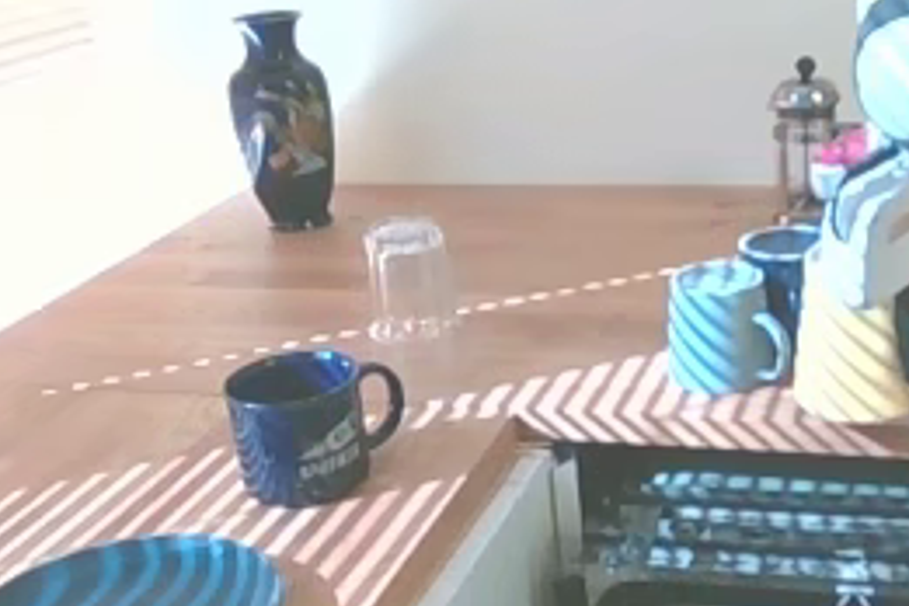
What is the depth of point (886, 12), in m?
0.738
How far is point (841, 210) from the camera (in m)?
0.864
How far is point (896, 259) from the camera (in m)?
0.898
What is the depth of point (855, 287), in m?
0.878
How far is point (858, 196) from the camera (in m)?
0.870
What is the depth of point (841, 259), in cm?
87.8
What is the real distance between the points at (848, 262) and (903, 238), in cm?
4.9
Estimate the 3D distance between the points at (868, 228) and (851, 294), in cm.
4.4
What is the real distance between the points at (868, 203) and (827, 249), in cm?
4.1
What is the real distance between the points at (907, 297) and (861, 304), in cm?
7.8
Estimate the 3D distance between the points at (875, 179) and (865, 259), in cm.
5.2
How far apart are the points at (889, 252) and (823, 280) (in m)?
0.046
